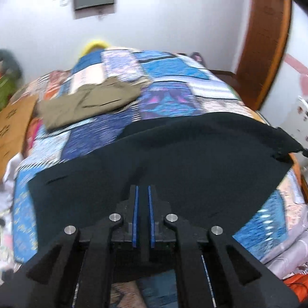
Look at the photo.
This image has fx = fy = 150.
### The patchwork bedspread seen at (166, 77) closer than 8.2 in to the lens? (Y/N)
N

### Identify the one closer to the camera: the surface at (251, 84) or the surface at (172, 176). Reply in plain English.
It looks like the surface at (172, 176) is nearer.

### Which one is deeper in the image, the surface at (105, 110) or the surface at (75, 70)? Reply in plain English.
The surface at (75, 70) is the farther one.

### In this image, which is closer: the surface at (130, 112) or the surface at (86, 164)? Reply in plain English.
The surface at (86, 164) is nearer the lens.

